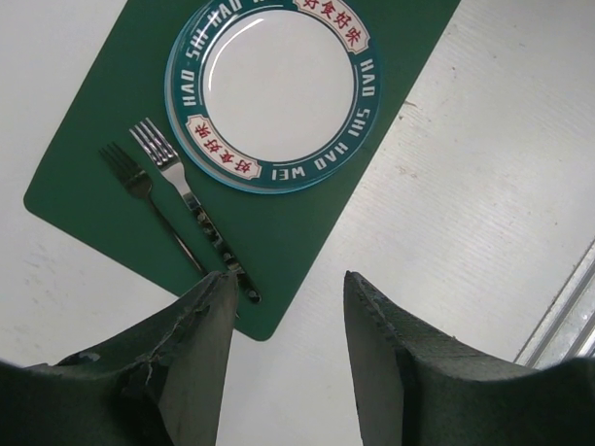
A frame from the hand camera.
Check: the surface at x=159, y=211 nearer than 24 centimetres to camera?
nope
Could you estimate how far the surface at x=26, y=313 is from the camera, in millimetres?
The camera is 428 millimetres from the surface at x=26, y=313.
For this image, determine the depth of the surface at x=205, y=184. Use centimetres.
42.2 centimetres or so.
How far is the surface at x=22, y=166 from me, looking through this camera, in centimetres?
The surface at x=22, y=166 sits about 42.2 centimetres away.
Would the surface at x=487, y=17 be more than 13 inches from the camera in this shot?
yep
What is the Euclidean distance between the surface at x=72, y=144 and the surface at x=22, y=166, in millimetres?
It comes to 56 millimetres.
